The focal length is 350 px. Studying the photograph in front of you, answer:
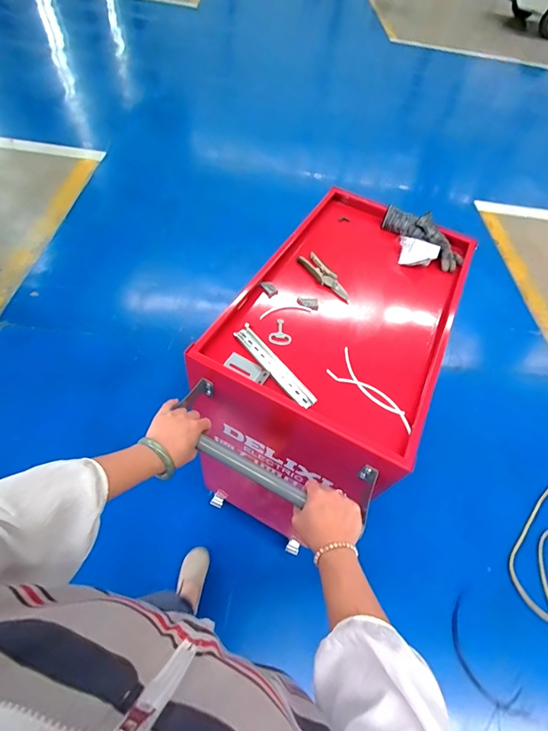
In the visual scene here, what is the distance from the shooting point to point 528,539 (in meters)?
1.371

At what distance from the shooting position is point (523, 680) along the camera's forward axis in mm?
1128

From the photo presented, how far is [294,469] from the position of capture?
0.742m

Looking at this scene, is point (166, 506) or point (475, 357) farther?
point (475, 357)

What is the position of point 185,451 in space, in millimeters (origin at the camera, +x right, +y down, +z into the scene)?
(-133, 129, 521)

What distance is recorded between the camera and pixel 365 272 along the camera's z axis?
894mm

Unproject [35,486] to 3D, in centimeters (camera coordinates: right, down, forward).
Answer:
(-24.8, 12.6, 36.2)

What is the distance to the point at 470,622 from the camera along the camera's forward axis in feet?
4.194

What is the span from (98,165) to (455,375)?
8.281 ft

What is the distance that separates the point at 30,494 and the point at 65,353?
4.814 feet

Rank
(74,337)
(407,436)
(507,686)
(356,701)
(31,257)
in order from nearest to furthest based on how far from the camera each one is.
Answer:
1. (356,701)
2. (407,436)
3. (507,686)
4. (74,337)
5. (31,257)

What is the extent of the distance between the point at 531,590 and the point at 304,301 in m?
1.400

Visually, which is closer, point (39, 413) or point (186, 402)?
point (186, 402)

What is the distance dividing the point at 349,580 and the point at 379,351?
42.5 cm

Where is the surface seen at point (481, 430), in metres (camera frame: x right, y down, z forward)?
(1.039, 0.324, 1.747)

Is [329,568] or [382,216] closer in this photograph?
[329,568]

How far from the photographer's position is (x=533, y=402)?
1802 mm

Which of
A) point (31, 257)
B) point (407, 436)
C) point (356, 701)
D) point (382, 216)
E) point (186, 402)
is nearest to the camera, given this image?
point (356, 701)

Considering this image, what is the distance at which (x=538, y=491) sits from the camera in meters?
1.487

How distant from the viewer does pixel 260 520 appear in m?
1.211

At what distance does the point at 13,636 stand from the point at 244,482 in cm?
107.3

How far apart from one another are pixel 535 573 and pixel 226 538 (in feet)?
3.792

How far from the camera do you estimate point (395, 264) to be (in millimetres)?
895
